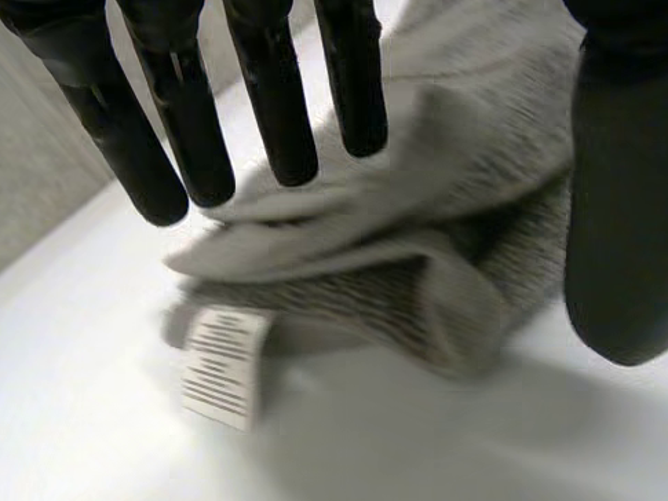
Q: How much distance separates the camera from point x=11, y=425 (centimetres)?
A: Roughly 36.8 centimetres from the viewpoint.
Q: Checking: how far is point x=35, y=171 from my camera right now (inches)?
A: Roughly 24.9 inches.
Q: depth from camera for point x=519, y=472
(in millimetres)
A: Approximately 211 millimetres.
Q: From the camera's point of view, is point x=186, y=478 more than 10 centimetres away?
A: yes
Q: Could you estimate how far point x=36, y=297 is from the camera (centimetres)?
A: 51.5 centimetres.
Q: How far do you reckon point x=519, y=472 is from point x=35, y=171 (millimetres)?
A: My estimate is 621 millimetres.
